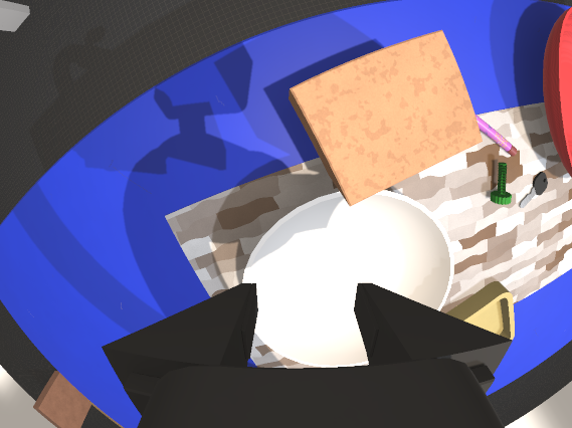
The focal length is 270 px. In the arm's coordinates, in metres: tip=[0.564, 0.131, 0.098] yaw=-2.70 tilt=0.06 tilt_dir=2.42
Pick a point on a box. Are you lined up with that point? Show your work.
Box: pixel (387, 115)
Going straight down, the gripper lands at: (298, 222)
Offset right in the picture ~ 0.034 m
Offset up in the picture ~ 0.068 m
Picture right, in the arm's axes = (cos(yaw), sin(yaw)) = (cos(-2.70), sin(-2.70)) = (-0.904, -0.427)
Picture up, in the arm's axes = (-sin(yaw), cos(yaw)) = (0.427, -0.904)
Move = offset right * picture right + offset up * picture up = 0.034 * (-0.904, -0.427) + 0.068 * (0.427, -0.904) = (-0.002, -0.076) m
New position = tip + move = (0.564, 0.131) + (-0.002, -0.076) = (0.562, 0.055) m
Length of the move = sqrt((-0.002)**2 + (-0.076)**2) = 0.076 m
Lined up (within 0.02 m)? 0.076 >= 0.02, so no
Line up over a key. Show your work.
Key: pixel (536, 188)
Going straight down, the gripper lands at: (298, 222)
Offset right in the picture ~ 0.226 m
Offset up in the picture ~ 0.030 m
Picture right, in the arm's axes = (cos(yaw), sin(yaw)) = (cos(-2.70), sin(-2.70)) = (-0.904, -0.427)
Picture up, in the arm's axes = (-sin(yaw), cos(yaw)) = (0.427, -0.904)
Move = offset right * picture right + offset up * picture up = 0.226 * (-0.904, -0.427) + 0.030 * (0.427, -0.904) = (-0.191, -0.124) m
New position = tip + move = (0.564, 0.131) + (-0.191, -0.124) = (0.373, 0.007) m
Length of the move = sqrt((-0.191)**2 + (-0.124)**2) = 0.228 m
Already lined up (within 0.02 m)? 0.228 >= 0.02, so no
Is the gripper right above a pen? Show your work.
Pen: pixel (496, 137)
Going straight down, the gripper lands at: (298, 222)
Offset right in the picture ~ 0.152 m
Offset up in the picture ~ 0.067 m
Picture right, in the arm's axes = (cos(yaw), sin(yaw)) = (cos(-2.70), sin(-2.70)) = (-0.904, -0.427)
Picture up, in the arm's axes = (-sin(yaw), cos(yaw)) = (0.427, -0.904)
Move = offset right * picture right + offset up * picture up = 0.152 * (-0.904, -0.427) + 0.067 * (0.427, -0.904) = (-0.109, -0.125) m
New position = tip + move = (0.564, 0.131) + (-0.109, -0.125) = (0.455, 0.006) m
Length of the move = sqrt((-0.109)**2 + (-0.125)**2) = 0.166 m
Lined up (within 0.02 m)? 0.166 >= 0.02, so no
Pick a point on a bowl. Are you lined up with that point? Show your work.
Bowl: pixel (331, 267)
Going straight down, the gripper lands at: (298, 222)
Offset right in the picture ~ 0.026 m
Offset up in the picture ~ -0.045 m
Picture right, in the arm's axes = (cos(yaw), sin(yaw)) = (cos(-2.70), sin(-2.70)) = (-0.904, -0.427)
Picture up, in the arm's axes = (-sin(yaw), cos(yaw)) = (0.427, -0.904)
Move = offset right * picture right + offset up * picture up = 0.026 * (-0.904, -0.427) + (-0.045) * (0.427, -0.904) = (-0.043, 0.030) m
New position = tip + move = (0.564, 0.131) + (-0.043, 0.030) = (0.521, 0.161) m
Length of the move = sqrt((-0.043)**2 + 0.030**2) = 0.052 m
Lined up (within 0.02 m)? 0.052 >= 0.02, so no
